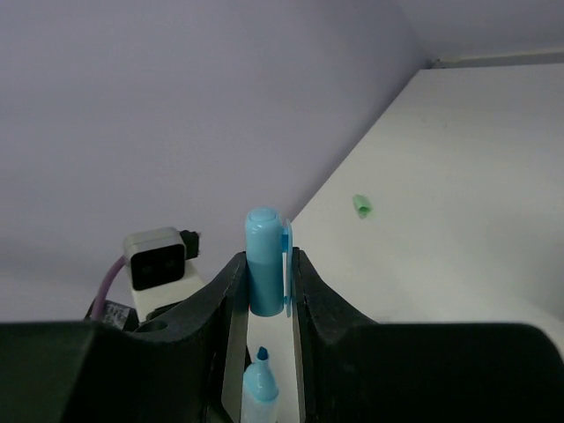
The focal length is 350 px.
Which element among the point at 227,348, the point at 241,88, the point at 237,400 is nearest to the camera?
the point at 227,348

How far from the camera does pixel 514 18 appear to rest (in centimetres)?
53.6

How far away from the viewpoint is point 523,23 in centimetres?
53.2

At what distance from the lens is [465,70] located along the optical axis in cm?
64.2

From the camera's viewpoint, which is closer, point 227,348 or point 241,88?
point 227,348

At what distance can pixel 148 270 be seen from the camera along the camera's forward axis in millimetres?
260

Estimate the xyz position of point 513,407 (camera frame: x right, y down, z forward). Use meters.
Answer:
(0.020, 0.017, 0.029)

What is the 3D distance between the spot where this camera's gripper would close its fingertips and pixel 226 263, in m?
0.630

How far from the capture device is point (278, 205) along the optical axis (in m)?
0.759

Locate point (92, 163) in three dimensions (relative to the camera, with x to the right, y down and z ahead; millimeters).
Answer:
(-332, -87, 598)

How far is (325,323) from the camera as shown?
7.4 centimetres

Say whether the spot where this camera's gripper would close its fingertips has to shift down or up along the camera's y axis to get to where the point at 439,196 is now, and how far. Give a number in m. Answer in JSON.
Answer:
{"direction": "up", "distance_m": 0.046}

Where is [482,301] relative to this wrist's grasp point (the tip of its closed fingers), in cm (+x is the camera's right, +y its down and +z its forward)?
(22.6, 7.8, 23.4)

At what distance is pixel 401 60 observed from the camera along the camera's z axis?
739 millimetres

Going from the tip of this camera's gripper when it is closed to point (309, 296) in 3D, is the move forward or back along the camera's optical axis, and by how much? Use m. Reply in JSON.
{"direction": "back", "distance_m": 0.055}

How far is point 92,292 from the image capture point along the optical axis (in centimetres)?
67.4

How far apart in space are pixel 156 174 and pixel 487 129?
1.838 ft

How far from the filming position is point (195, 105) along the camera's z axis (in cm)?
62.6

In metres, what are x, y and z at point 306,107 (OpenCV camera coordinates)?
(0.045, -0.216, 0.702)

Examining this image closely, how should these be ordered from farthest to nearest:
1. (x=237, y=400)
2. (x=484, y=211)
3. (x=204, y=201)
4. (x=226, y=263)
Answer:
(x=226, y=263), (x=204, y=201), (x=484, y=211), (x=237, y=400)

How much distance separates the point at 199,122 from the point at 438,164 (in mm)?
420

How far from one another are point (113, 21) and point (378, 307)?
587mm

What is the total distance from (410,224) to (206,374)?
0.492 m

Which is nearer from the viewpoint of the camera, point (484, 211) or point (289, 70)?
point (484, 211)

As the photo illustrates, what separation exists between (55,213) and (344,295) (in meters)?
0.514

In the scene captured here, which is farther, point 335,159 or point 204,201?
point 335,159

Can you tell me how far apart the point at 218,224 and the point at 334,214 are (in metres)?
0.241
